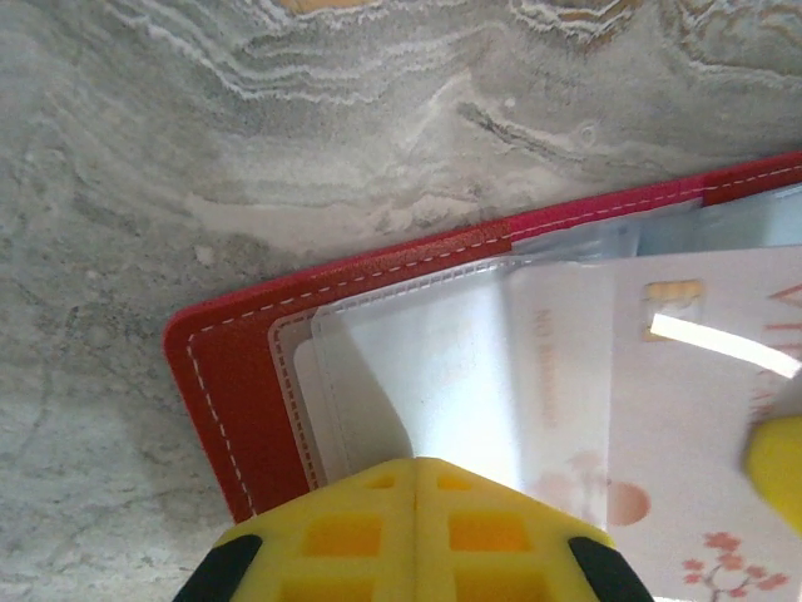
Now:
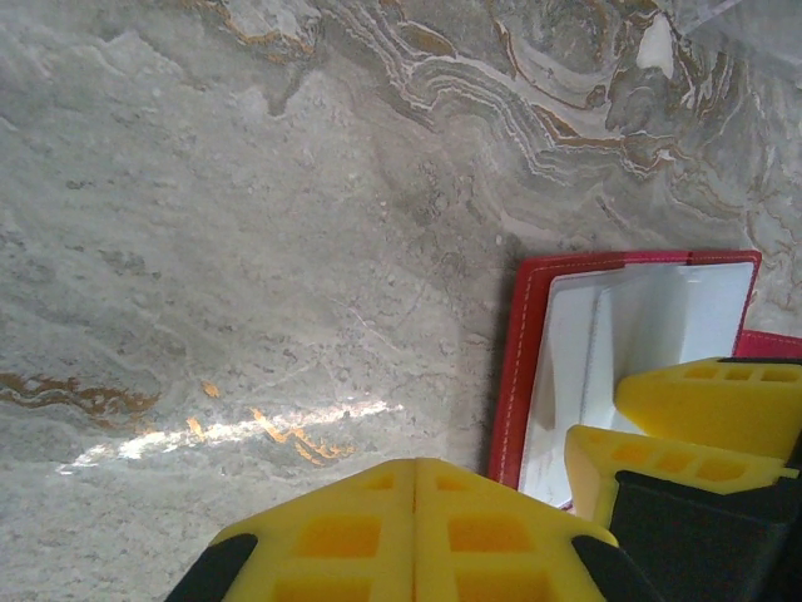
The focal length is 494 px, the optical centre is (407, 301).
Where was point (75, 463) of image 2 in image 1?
out of view
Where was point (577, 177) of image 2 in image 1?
[385, 77]
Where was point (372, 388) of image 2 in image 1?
[22, 544]
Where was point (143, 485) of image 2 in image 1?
out of view
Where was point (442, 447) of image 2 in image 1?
hidden
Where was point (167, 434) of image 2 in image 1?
out of view
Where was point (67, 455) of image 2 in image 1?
out of view
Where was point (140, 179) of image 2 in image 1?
out of view
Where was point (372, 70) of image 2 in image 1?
out of view
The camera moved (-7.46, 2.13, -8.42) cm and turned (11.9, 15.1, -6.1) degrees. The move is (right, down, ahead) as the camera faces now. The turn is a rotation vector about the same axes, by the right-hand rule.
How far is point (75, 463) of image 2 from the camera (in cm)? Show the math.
Match in image 1: out of view, so can't triangulate
Estimated depth ≈ 9.9 cm
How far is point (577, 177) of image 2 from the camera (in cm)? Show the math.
Match in image 1: (385, 77)
Lens distortion: small
Corrected for the turn = (385, 77) rotated by (-11.9, -15.1, 6.1) degrees = (274, 178)
Parallax in x = 274 - 577 = -303 px
Pixels from centre = 274 - 407 = -133 px
Depth = (focal length × move right - pixels from centre × move ahead) / parallax = (494 × (-7.46) - (-133) × (-8.42)) / (-303) = (-3685.24 - 1119.86) / (-303) = -4805.1 / (-303) = 15.9 cm
